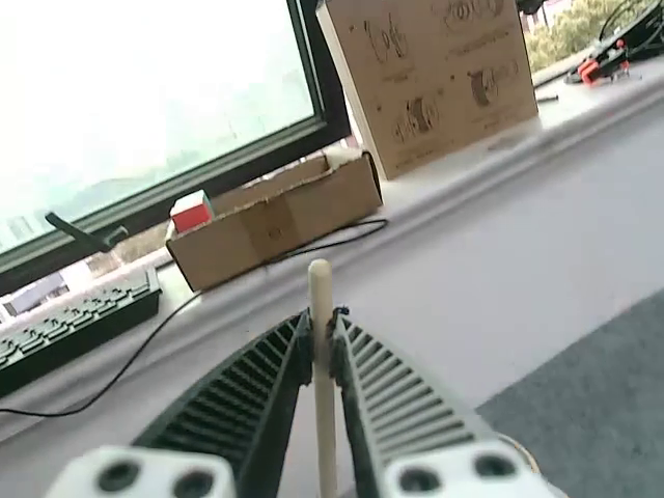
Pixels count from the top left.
Estimate how far from the lens the keyboard at column 73, row 323 is. Answer: 38.5 cm.
What's the depth to pixel column 336, row 220? Answer: 40.5 cm.
From where this photo was taken, how far away is pixel column 515, row 144? Answer: 44.9 cm.
whats closer to the camera pixel column 31, row 273 or pixel column 426, row 73 Answer: Pixel column 426, row 73.
